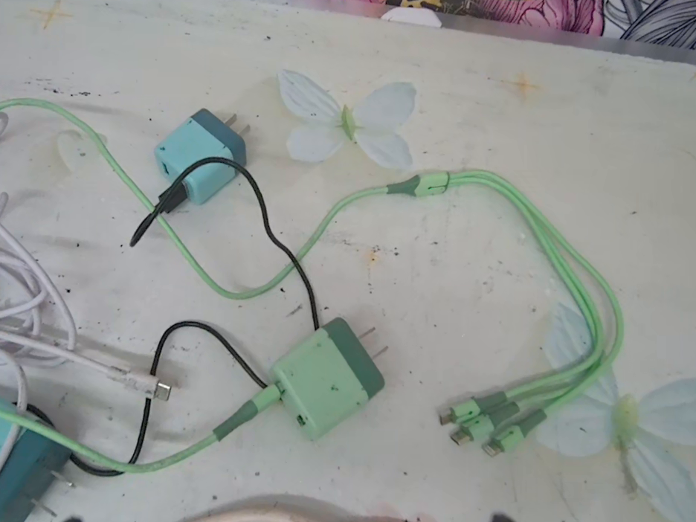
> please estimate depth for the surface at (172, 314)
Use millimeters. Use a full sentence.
The camera sees the surface at (172, 314) at a depth of 277 millimeters.
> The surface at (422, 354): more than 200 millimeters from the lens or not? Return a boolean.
true
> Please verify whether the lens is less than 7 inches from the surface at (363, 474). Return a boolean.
false
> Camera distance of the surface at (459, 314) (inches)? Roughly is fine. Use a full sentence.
In camera coordinates, the surface at (459, 314) has a depth of 12 inches.
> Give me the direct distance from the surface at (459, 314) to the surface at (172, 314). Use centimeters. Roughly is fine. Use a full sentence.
The estimated distance from the surface at (172, 314) to the surface at (459, 314) is 17 centimeters.
